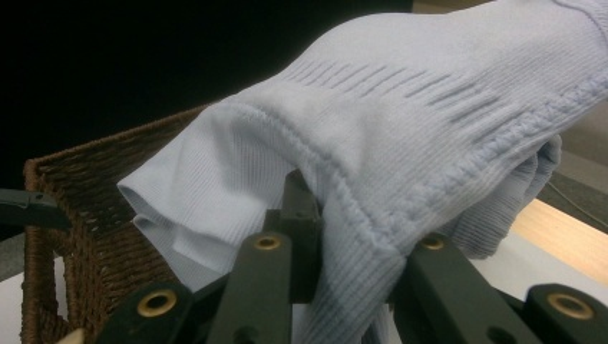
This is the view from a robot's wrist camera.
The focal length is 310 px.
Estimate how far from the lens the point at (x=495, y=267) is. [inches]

12.2 in

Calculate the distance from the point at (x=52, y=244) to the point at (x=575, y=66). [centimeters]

32.9 cm

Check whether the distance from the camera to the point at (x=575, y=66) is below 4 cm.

no

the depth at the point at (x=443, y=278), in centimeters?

5.9 cm

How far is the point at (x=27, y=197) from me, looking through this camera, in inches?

6.6 in

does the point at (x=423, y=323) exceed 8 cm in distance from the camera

no

